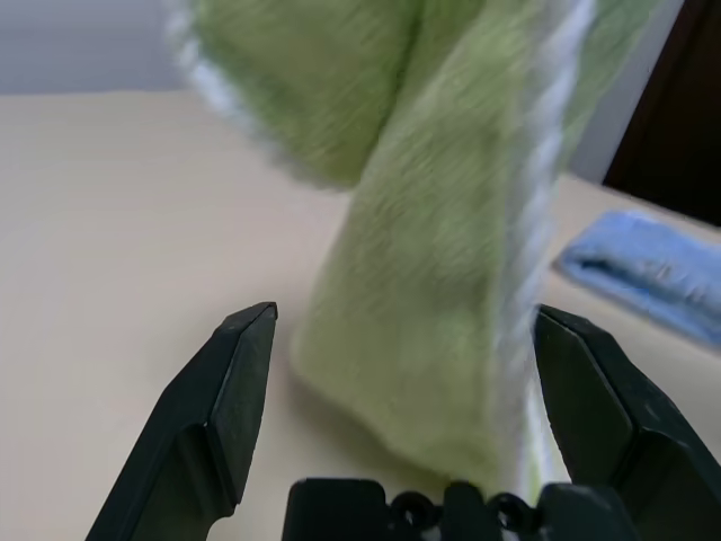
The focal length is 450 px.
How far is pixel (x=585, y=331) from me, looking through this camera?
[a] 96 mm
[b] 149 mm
[a]
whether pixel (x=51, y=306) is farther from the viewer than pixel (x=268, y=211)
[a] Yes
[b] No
[b]
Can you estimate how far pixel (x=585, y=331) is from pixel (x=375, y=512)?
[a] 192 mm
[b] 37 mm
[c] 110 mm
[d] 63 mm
[d]
